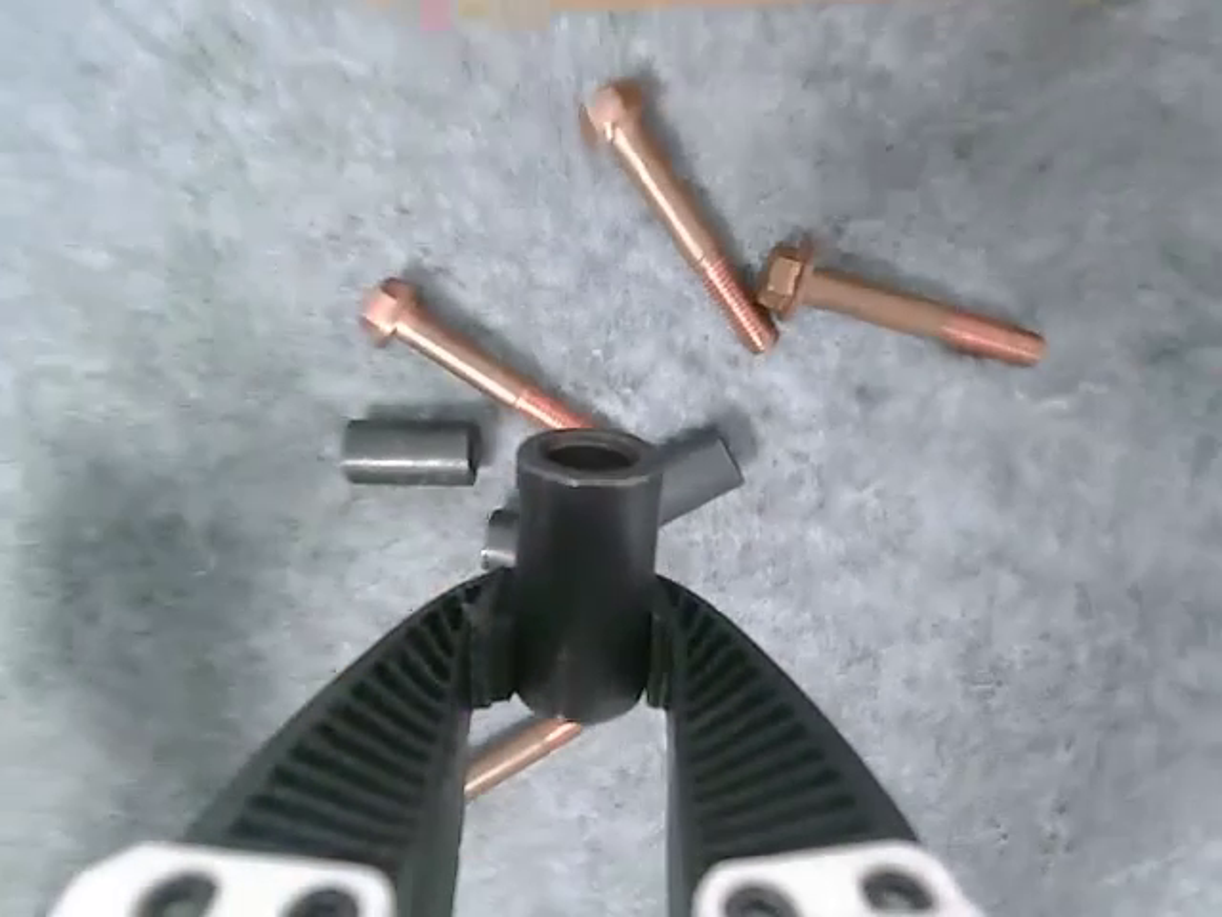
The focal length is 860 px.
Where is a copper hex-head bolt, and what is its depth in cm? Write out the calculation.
Position in the image: (613, 109)
Endpoints: (600, 88), (748, 348)
Apparent size = sqrt((748 - 600)^2 + (348 - 88)^2) = 299 px
Physical size: about 7.4 cm
Distance = focal length * physical size / apparent size = 860 * 7.4 / 299 = 21.3 cm
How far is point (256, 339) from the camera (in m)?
0.24
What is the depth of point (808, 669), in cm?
25.3
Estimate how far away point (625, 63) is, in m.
0.22
